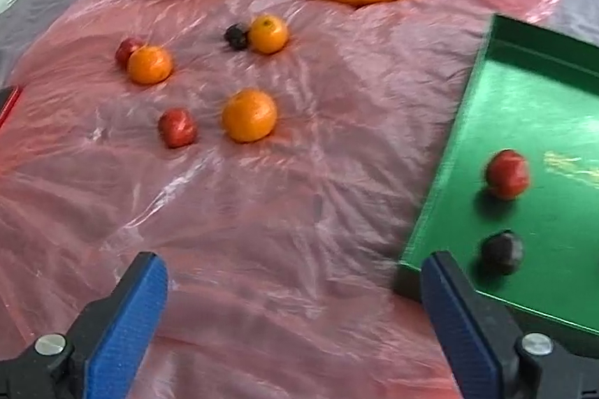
Quick check: width of the small orange located at (249, 114) in centimeters? A rough figure will do. -> 5 centimetres
Distance between the small orange located at (249, 114) and the red fruit located at (506, 175) please
Use centimeters. A rough figure will do. -> 20 centimetres
Range to the red fruit located at (506, 175) in centimeters? A rough figure will do. -> 26 centimetres
From where this photo was taken, how far away is the small orange located at (249, 114) in centimeters? A rough figure will do. -> 34 centimetres
